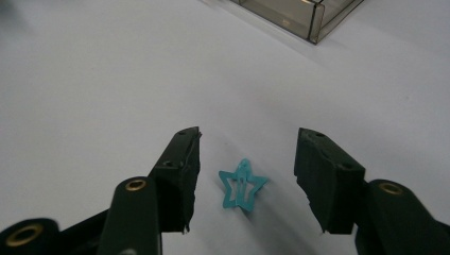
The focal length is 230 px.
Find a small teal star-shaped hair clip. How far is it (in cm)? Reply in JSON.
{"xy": [243, 186], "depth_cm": 12.5}
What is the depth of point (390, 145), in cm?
12.9
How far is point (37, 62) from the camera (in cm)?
20.4
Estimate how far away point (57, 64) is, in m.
0.199
